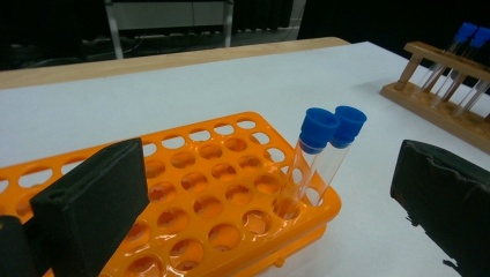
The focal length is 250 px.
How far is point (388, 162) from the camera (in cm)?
28.7
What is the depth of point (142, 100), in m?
0.320
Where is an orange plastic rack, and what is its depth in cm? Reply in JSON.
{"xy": [208, 231], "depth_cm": 14.7}
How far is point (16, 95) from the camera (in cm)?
29.8
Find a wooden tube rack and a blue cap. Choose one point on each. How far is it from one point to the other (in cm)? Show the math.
Wooden tube rack: at (468, 126), depth: about 34.3 cm
Blue cap: at (353, 118), depth: about 13.0 cm
Gap in the image plane: about 25.2 cm
Depth gap = 34.3 - 13.0 = 21.3 cm
Straight-line distance = sqrt(gap in the image plane^2 + depth gap^2) = sqrt(25.2^2 + 21.3^2) = 33.0 cm
